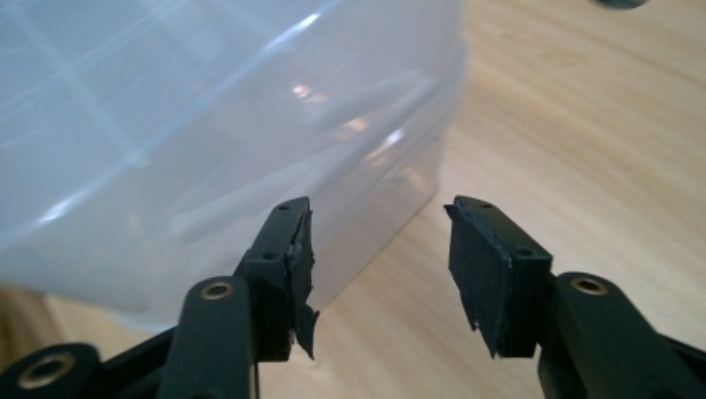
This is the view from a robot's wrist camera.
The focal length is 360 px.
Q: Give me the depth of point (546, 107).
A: 27.7 centimeters
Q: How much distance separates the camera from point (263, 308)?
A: 7.4 centimeters
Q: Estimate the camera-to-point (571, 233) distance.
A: 23.3 centimeters
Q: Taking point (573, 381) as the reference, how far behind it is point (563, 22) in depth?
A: 24.8 centimeters
